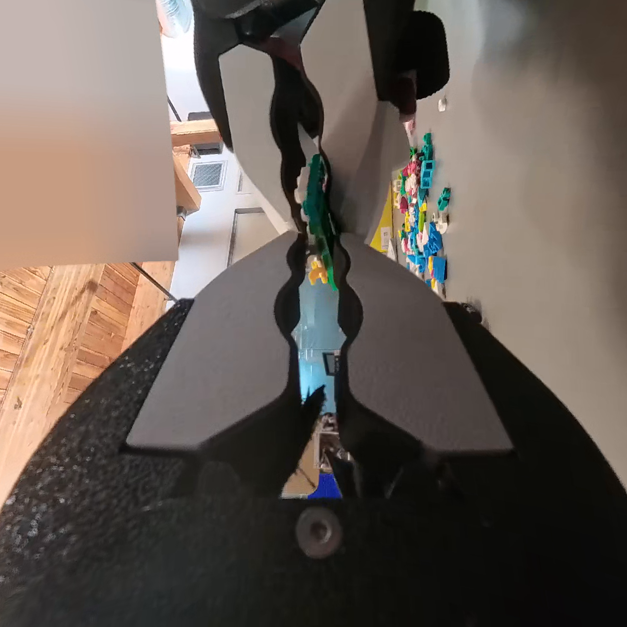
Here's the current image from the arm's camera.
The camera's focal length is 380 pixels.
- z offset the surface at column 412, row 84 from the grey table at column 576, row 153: 3.7 cm
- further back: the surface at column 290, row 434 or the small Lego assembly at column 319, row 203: The small Lego assembly at column 319, row 203
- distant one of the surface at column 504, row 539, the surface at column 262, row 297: The surface at column 262, row 297
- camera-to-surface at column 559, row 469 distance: 6.4 cm
